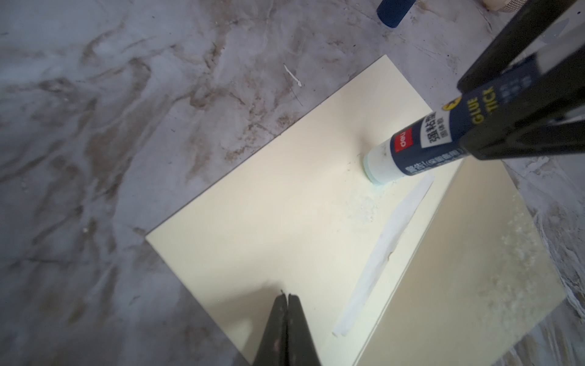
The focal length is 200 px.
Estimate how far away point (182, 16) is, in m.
0.13
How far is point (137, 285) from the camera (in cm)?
8.4
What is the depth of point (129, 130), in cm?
10.0
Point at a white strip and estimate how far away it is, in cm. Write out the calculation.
Pixel: (401, 216)
Opposite edges: (335, 335), (423, 177)
Size in pixels = √((423 − 335)² + (335 − 177)²) = 181 px
True size ≈ 11.9 cm
Depth = focal length × true size / size in pixels = 200 × 11.9 / 181 = 13.1 cm
